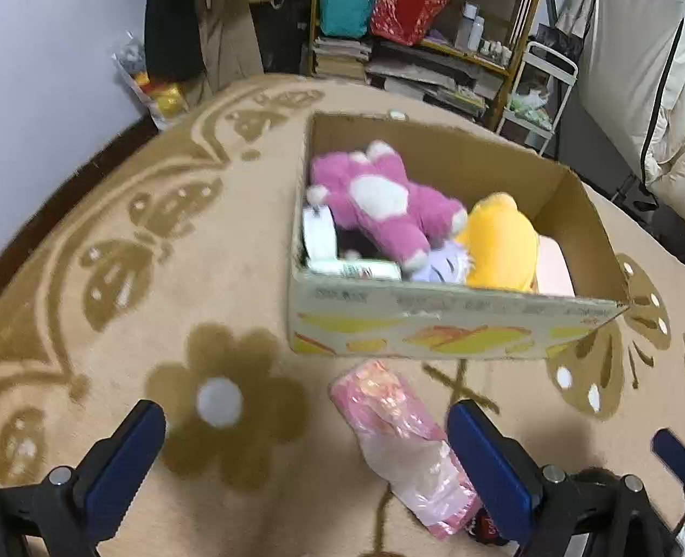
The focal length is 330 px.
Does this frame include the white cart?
Yes
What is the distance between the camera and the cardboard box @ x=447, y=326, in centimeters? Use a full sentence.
The distance between the lens and the cardboard box @ x=447, y=326 is 19.3 cm.
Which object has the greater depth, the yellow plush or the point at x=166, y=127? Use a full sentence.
Of the yellow plush and the point at x=166, y=127, the one farther from the camera is the point at x=166, y=127.
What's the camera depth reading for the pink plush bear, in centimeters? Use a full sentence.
The camera is separated from the pink plush bear by 21.9 cm.
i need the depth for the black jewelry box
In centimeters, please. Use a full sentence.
I can't tell, because I don't see any black jewelry box.
